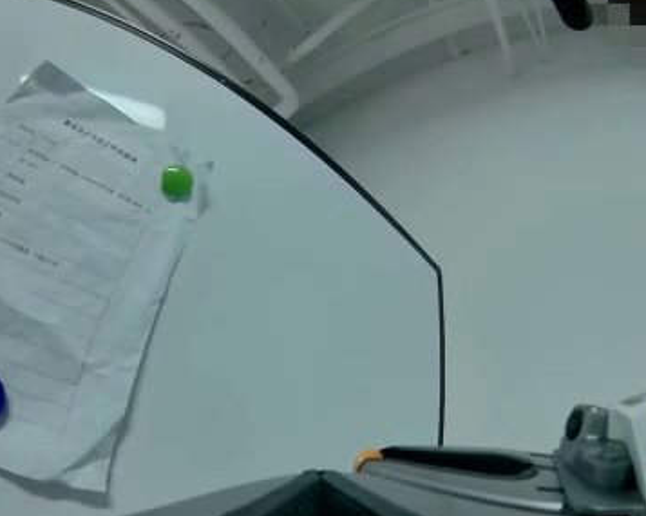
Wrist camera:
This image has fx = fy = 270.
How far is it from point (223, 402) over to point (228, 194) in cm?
20.6 centimeters.
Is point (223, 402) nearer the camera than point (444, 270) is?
Yes.
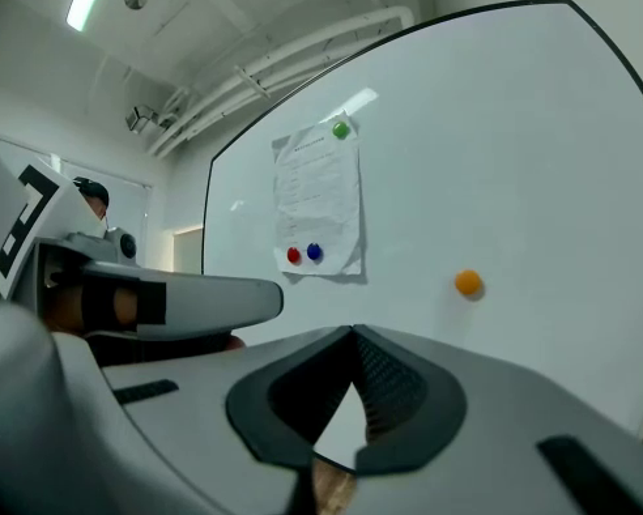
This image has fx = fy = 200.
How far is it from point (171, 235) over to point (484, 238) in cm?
323.2 centimeters.
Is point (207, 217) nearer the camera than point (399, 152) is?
No.
